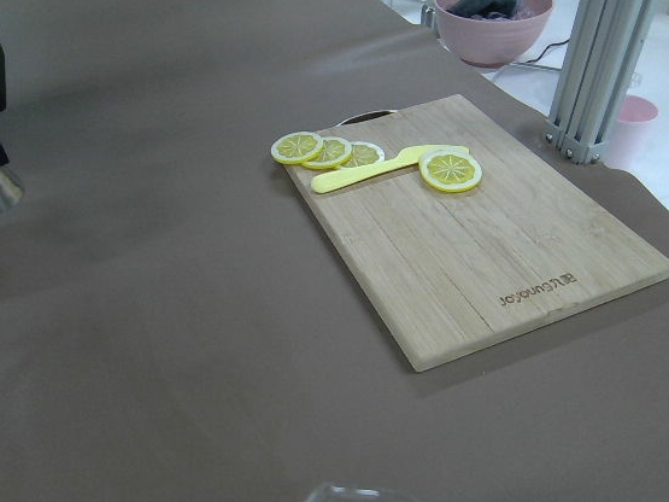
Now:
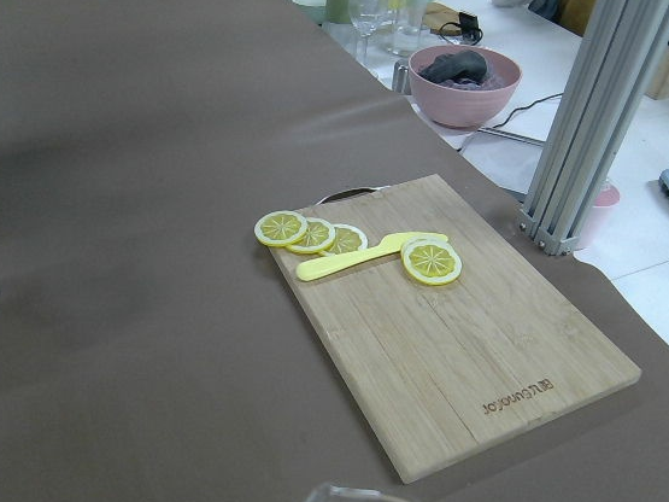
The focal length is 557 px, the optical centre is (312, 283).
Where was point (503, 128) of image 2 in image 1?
[537, 63]
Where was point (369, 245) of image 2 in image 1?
[386, 159]
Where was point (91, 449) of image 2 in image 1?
[107, 345]
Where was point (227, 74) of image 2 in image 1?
[249, 20]
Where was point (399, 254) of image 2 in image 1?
[417, 165]
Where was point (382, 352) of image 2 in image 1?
[396, 253]
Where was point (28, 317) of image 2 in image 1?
[52, 236]
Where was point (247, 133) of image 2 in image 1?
[268, 70]
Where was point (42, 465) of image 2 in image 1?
[61, 359]
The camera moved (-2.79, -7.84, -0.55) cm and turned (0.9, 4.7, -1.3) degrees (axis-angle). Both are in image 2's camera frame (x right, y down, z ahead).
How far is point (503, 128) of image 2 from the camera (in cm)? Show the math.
Same point in image 1: (537, 63)
Lens distortion: small
Corrected for the turn = (537, 63) rotated by (-0.9, -4.7, 1.3) degrees = (489, 84)
Shift in y = 84 - 128 = -44 px
Pixels from centre = 84 - 283 = -199 px
Depth = (focal length × move down - pixels from centre × move ahead) / shift = (557 × (-7.84) - (-199) × (-0.55)) / (-44) = (-4366.88 - 109.45) / (-44) = -4476.33 / (-44) = 101.7 cm
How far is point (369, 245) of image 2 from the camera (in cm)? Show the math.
Same point in image 1: (386, 159)
Lens distortion: small
Corrected for the turn = (386, 159) rotated by (-0.9, -4.7, 1.3) degrees = (342, 170)
Shift in y = 170 - 245 = -75 px
Pixels from centre = 170 - 283 = -113 px
Depth = (focal length × move down - pixels from centre × move ahead) / shift = (557 × (-7.84) - (-113) × (-0.55)) / (-75) = (-4366.88 - 62.15) / (-75) = -4429.03 / (-75) = 59.1 cm
